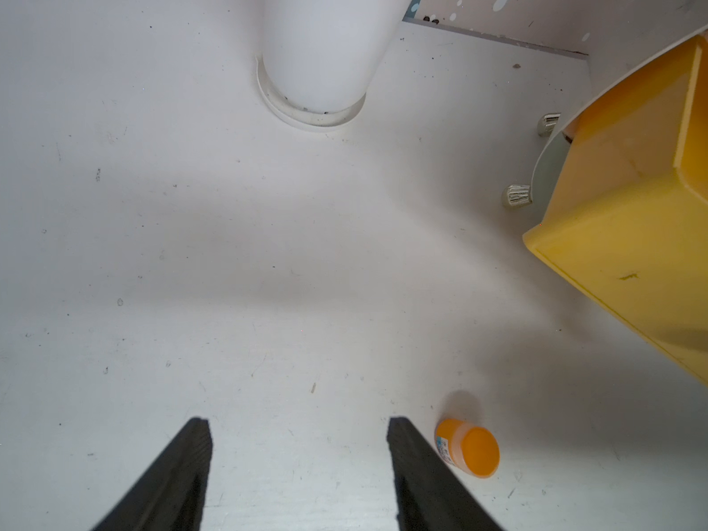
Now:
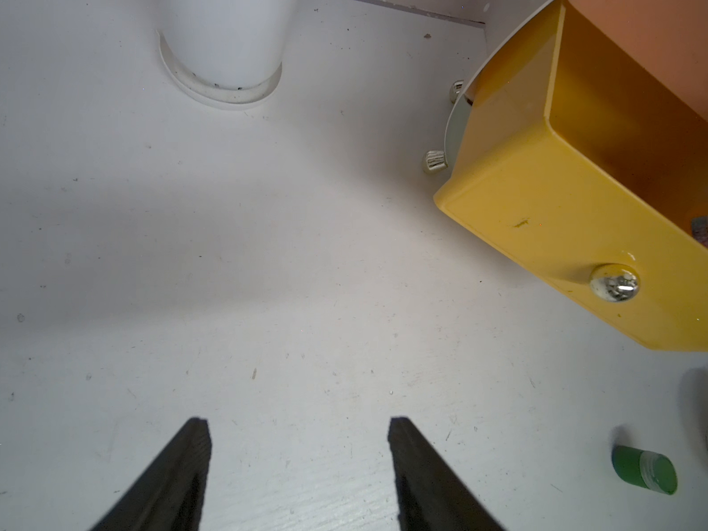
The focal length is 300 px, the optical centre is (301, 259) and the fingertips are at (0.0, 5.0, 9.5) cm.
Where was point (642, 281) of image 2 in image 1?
out of view
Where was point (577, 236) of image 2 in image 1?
[700, 300]
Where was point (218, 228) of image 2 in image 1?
[293, 242]
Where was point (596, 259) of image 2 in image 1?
out of view
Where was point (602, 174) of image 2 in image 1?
out of view
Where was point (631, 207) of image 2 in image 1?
out of view
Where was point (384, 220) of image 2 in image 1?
[456, 252]
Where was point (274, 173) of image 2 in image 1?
[349, 195]
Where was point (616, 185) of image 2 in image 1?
out of view
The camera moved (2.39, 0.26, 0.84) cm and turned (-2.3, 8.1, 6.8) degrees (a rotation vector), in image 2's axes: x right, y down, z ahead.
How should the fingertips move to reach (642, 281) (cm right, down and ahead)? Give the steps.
In image 1: out of view, so can't triangulate
Depth by eye: about 18.9 cm
Right of the camera = (x - centre x) * depth / focal length = (642 - 301) * 18.9 / 300 = 21.5 cm
Down from the camera = (y - centre y) * depth / focal length = (281 - 259) * 18.9 / 300 = 1.4 cm
Offset = (right, down, depth) - fingertips = (21.5, 1.4, 18.9) - (0.0, 5.0, 9.5) = (21.5, -3.6, 9.4) cm
Between the fingers? no
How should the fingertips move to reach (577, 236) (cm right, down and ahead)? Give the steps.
In image 1: (700, 300)
Lens distortion: small
Corrected for the turn = (700, 300) rotated by (2.3, -8.1, -6.8) degrees = (601, 245)
Parallax in x = 601 - 577 = 24 px
Pixels from centre = 601 - 301 = 300 px
Depth = (focal length * move right - pixels from centre * move ahead) / parallax = (300 * 2.39 - 300 * 0.84) / 24 = (717 - 252) / 24 = 465 / 24 = 19.4 cm
Right of the camera: about 18.0 cm
Down from the camera: about -1.4 cm
Offset = (right, down, depth) - fingertips = (18.0, -1.4, 19.4) - (0.0, 5.0, 9.5) = (18.0, -6.4, 9.9) cm
Between the fingers? no
